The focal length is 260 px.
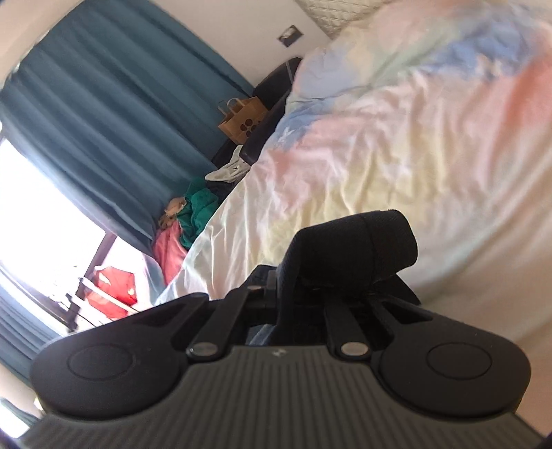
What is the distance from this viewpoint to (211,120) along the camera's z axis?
5.651 ft

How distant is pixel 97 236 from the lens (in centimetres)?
153.8

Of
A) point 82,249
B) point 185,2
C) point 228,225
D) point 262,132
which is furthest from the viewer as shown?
point 82,249

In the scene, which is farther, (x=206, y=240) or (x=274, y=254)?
(x=206, y=240)

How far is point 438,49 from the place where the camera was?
390 millimetres

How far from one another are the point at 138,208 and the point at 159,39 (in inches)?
49.70

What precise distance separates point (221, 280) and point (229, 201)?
283 mm

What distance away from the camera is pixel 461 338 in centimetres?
5.1

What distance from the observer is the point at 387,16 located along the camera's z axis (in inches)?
19.22

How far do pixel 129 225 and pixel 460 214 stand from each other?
5.102ft

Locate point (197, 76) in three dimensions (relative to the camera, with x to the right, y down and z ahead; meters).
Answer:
(-0.614, -1.016, 1.638)

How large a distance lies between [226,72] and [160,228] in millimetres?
1239

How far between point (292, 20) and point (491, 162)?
1.33 meters

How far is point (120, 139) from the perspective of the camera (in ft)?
4.65

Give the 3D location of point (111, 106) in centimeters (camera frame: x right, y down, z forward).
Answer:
(-113.6, -72.0, 133.7)

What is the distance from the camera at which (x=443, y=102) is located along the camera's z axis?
1.072ft

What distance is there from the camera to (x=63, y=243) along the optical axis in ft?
4.58

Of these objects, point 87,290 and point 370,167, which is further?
point 87,290

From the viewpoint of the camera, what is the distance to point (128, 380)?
4.0 cm

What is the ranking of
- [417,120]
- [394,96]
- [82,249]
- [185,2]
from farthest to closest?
[82,249] → [185,2] → [394,96] → [417,120]

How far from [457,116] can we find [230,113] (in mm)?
1552

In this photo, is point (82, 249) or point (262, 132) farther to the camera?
point (82, 249)

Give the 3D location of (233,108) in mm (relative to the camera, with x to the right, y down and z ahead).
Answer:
(-301, -673, 1528)
